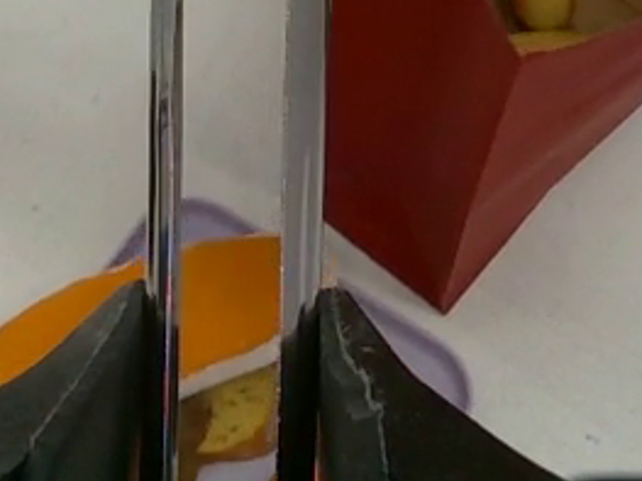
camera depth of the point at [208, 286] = 490 mm
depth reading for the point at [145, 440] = 134 mm
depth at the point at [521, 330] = 556 mm
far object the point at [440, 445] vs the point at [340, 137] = the point at [340, 137]
